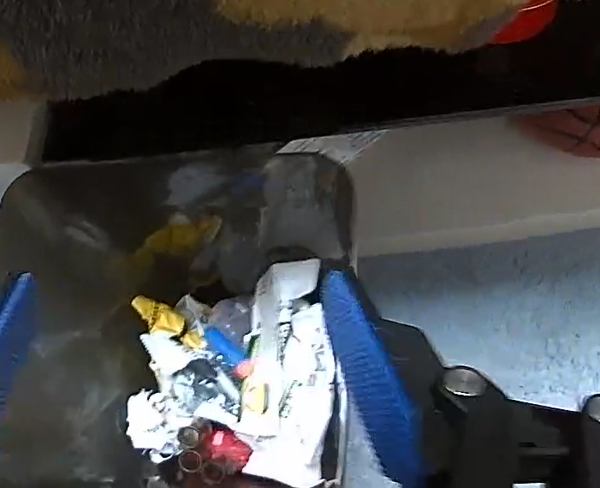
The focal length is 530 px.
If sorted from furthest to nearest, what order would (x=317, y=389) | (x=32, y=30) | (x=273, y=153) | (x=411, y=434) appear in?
(x=317, y=389) > (x=273, y=153) > (x=32, y=30) > (x=411, y=434)

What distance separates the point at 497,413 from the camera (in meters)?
0.081

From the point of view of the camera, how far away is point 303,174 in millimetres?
252

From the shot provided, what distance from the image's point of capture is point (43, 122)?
29.5 cm

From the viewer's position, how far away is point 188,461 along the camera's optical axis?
37.3cm

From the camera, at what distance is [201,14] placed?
0.143 metres

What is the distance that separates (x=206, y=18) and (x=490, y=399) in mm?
127

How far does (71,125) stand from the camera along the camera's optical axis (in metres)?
0.293

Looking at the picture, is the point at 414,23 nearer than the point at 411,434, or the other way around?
the point at 411,434

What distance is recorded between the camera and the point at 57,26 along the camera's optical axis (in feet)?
0.450

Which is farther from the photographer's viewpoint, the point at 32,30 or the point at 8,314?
the point at 32,30

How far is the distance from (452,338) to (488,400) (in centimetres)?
37.4

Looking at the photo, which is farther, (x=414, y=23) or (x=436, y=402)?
(x=414, y=23)

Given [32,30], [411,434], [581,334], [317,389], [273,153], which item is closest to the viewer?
[411,434]

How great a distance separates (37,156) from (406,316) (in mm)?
320

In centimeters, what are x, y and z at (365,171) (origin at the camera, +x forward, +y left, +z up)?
(37.8, -4.8, 5.1)

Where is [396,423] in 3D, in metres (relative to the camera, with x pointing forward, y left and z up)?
(0.085, -0.017, -0.030)

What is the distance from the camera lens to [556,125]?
0.342 meters

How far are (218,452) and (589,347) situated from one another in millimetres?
324

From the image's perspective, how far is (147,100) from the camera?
29.1 cm

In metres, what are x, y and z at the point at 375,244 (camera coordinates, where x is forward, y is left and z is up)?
(0.453, -0.065, -0.002)

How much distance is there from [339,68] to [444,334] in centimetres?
26.0

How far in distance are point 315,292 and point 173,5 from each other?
0.807 feet
